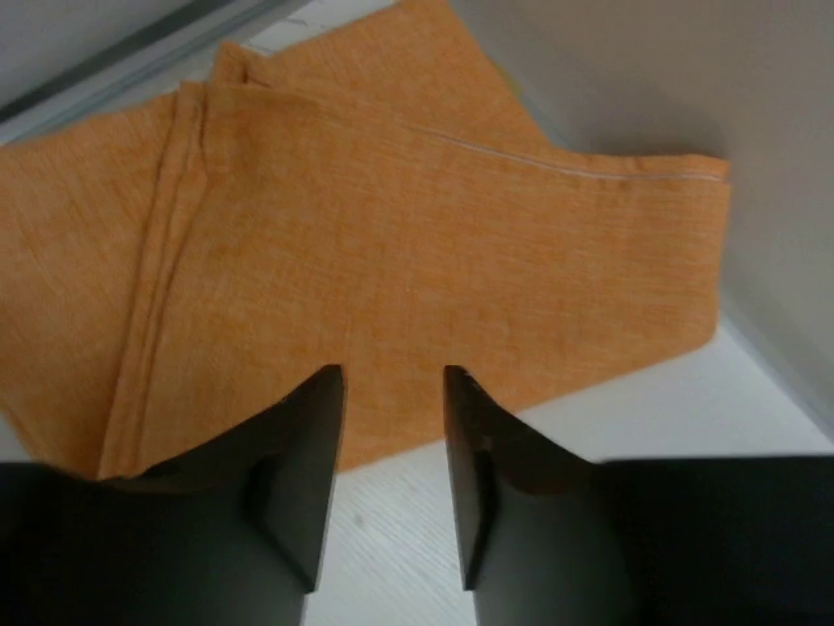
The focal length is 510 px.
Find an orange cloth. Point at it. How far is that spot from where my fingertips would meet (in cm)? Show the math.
Where the fingertips would meet: pixel (400, 376), depth ≈ 14.9 cm
Orange cloth: pixel (355, 202), depth ≈ 27.9 cm
Forward = object depth − fingertip depth = 27.9 − 14.9 = 13.0 cm
Right of the fingertips ≈ -3.0 cm
Down from the fingertips ≈ -8.1 cm
Total distance = √(forward² + right² + down²) = √(13.0² + (-3.0)² + (-8.1)²) = 15.6 cm
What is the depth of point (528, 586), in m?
0.06
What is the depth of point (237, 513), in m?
0.06
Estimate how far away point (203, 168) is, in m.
0.26
